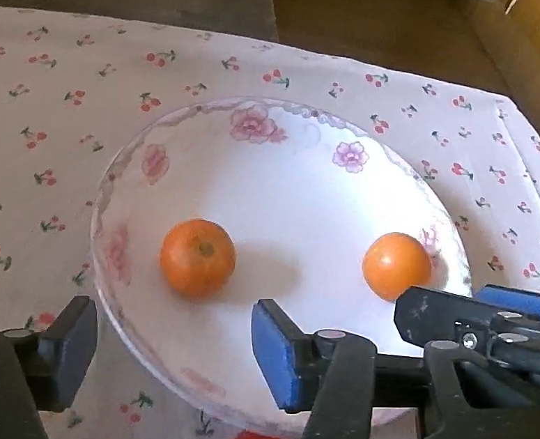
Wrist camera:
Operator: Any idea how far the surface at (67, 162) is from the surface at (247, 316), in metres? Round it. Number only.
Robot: 0.13
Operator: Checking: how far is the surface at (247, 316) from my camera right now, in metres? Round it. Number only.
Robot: 0.23
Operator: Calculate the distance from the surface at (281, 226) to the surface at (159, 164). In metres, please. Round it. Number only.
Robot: 0.07
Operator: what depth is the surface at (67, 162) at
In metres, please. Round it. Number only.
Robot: 0.26
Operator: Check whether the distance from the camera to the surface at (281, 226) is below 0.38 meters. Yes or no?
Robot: yes
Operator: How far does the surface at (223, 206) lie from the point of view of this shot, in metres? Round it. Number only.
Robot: 0.27
